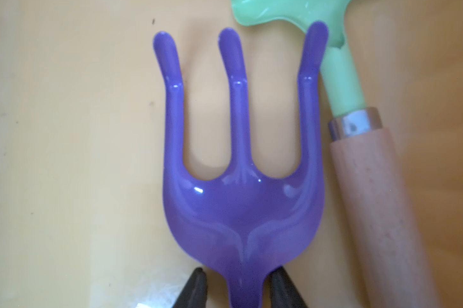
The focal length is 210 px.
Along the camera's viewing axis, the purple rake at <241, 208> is 3.7 inches out.
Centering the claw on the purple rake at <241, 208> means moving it 0.0 inches left and 1.1 inches up.
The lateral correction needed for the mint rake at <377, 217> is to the right.
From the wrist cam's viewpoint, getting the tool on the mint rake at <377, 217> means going up.
